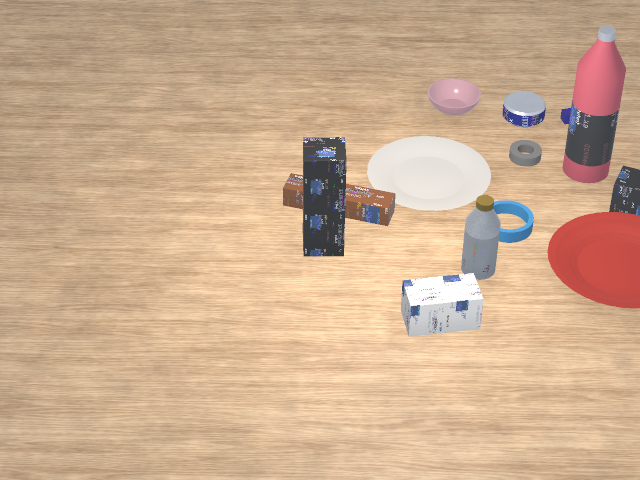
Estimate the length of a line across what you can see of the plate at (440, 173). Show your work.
Real size ≈ 23.3 cm
Edges: (367, 173), (490, 173)
Apparent size = 490 − 367 = 123 px
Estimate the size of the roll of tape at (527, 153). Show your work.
Real size ≈ 6.2 cm
Edges: (509, 153), (541, 153)
Apparent size = 541 − 509 = 32 px
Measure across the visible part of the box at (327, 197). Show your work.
Real size ≈ 7.2 cm
Edges: (303, 197), (345, 197)
Apparent size = 345 − 303 = 42 px
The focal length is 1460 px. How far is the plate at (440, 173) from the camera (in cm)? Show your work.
Depth = focal length × real size ÷ apparent size = 1460 × 23.3 ÷ 123 = 276.6 cm
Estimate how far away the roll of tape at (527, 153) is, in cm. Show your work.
Depth = focal length × real size ÷ apparent size = 1460 × 6.2 ÷ 32 = 282.9 cm
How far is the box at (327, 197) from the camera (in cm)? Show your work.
Depth = focal length × real size ÷ apparent size = 1460 × 7.2 ÷ 42 = 250.3 cm
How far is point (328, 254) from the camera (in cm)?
259.9
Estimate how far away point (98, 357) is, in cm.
240.0
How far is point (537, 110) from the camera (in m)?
2.900
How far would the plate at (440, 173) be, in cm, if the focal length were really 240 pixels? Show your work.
Depth = focal length × real size ÷ apparent size = 240 × 23.3 ÷ 123 = 45.5 cm
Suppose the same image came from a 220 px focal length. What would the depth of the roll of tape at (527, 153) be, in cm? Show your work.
Depth = focal length × real size ÷ apparent size = 220 × 6.2 ÷ 32 = 42.6 cm
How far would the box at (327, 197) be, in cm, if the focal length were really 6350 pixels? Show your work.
Depth = focal length × real size ÷ apparent size = 6350 × 7.2 ÷ 42 = 1088.6 cm
